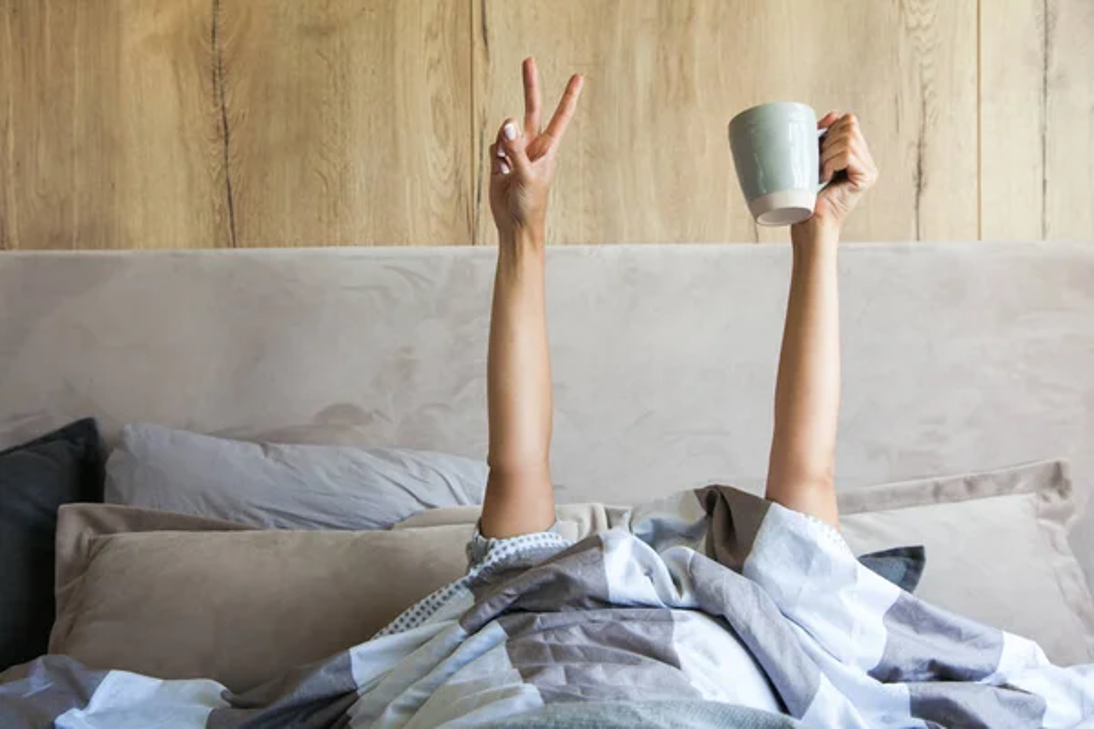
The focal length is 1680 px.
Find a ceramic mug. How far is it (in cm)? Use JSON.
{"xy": [777, 161], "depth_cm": 153.9}
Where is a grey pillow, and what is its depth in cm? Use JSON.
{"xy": [232, 589], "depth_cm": 168.0}
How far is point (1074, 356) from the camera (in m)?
2.06
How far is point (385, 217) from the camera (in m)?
2.13
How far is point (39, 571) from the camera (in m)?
1.83
